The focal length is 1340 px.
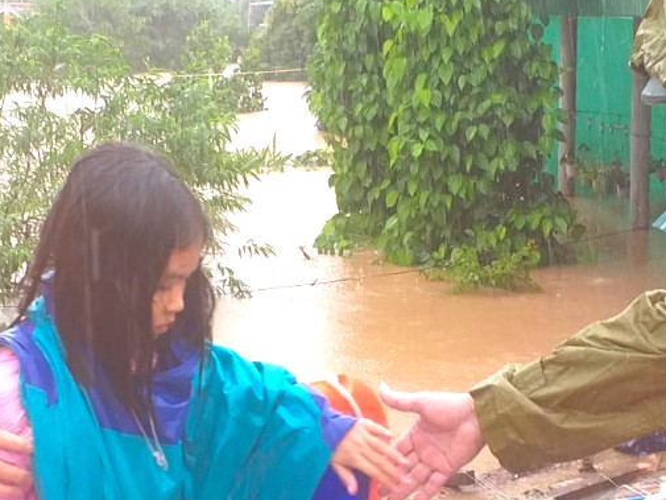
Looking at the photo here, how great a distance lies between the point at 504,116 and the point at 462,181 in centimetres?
64

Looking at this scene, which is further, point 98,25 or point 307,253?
point 307,253

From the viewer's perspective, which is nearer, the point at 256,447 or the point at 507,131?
the point at 256,447

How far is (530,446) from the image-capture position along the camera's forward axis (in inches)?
93.2

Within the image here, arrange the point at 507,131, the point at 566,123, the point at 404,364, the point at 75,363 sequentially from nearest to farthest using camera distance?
the point at 75,363 → the point at 404,364 → the point at 507,131 → the point at 566,123

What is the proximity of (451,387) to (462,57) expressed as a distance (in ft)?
12.1

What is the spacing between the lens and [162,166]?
211cm

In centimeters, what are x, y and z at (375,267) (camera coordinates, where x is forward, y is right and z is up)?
(1217, 38, -16)

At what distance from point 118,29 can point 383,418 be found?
7.28 metres

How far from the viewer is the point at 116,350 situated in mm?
2054

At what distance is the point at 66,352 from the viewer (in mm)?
2038

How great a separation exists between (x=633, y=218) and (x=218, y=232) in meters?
4.60

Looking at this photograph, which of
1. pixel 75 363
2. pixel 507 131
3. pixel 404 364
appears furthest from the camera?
pixel 507 131

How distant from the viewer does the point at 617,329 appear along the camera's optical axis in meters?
2.39

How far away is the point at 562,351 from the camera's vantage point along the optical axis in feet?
7.83

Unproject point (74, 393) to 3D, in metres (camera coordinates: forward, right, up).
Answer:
(1.99, -0.39, -0.21)

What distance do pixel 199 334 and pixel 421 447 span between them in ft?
1.81

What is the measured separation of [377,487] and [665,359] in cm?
54

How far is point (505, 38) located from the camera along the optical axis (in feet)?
37.2

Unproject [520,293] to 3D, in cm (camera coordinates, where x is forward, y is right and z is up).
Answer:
(1111, 155, -36)

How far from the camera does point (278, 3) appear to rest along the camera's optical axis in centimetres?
1368

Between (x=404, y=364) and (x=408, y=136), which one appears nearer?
(x=404, y=364)

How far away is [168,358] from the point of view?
216 cm
